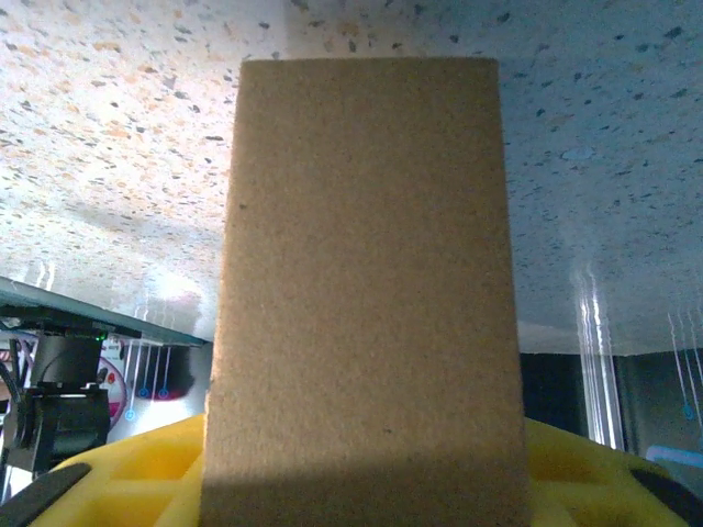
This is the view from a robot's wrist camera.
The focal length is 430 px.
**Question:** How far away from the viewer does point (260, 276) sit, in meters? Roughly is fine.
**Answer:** 0.06m

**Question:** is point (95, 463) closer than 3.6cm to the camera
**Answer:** nope

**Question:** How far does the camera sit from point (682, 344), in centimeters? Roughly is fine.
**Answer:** 53cm

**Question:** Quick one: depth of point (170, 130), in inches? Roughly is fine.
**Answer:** 4in

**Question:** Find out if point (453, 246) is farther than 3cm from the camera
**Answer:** yep

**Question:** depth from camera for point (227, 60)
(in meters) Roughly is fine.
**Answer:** 0.08m

